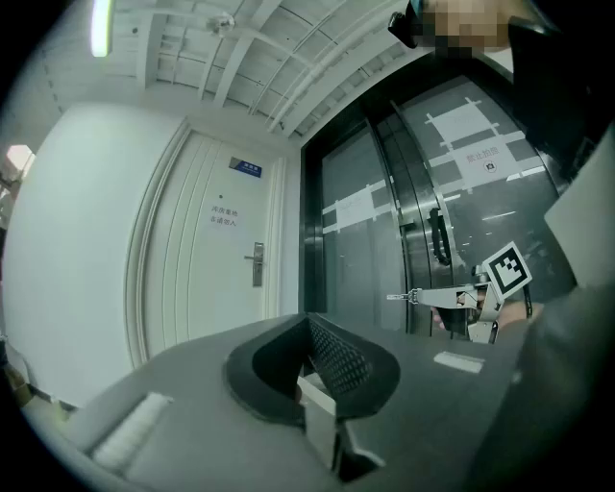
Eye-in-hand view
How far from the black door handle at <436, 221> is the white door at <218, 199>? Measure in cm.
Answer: Approx. 138.0 cm.
